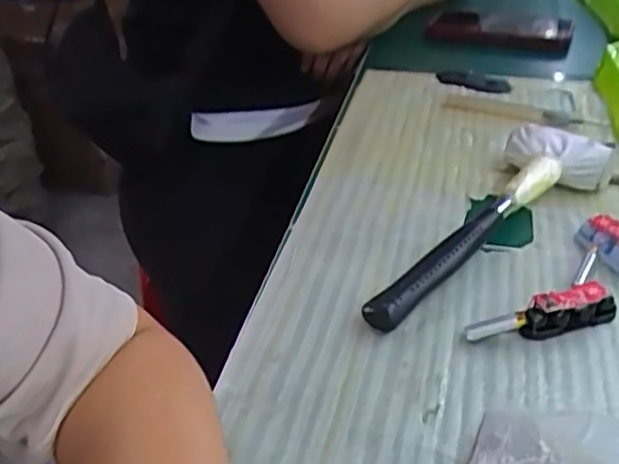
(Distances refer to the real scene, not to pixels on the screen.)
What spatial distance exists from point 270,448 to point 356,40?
1.793 feet

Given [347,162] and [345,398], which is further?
[347,162]

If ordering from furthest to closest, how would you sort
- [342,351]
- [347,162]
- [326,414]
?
[347,162] → [342,351] → [326,414]

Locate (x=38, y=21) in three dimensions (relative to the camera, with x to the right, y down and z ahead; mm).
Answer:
(-681, -529, 1696)

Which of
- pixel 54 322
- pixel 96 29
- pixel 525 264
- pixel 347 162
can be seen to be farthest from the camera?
pixel 96 29

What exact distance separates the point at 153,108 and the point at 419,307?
20.53 inches

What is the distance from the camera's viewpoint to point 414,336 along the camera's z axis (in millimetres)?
397

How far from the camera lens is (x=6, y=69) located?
1.661 m

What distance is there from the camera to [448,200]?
514 mm

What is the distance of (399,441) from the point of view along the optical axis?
336 millimetres

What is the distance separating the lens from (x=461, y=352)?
0.384m

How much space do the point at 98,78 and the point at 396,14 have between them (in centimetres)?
36.9

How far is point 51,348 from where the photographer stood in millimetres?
278

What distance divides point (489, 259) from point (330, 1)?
36.6 cm

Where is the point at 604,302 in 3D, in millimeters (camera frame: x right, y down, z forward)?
(170, 41, 398)

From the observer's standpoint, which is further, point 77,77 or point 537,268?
point 77,77

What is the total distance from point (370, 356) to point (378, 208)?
0.160 meters

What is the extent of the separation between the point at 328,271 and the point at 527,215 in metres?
0.151

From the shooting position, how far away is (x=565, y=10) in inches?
32.32

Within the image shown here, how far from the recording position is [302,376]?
0.366 metres

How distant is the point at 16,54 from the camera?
1784 mm

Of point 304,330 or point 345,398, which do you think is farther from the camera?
point 304,330

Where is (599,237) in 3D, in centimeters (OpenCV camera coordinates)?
(18.8, 0.4, 44.6)
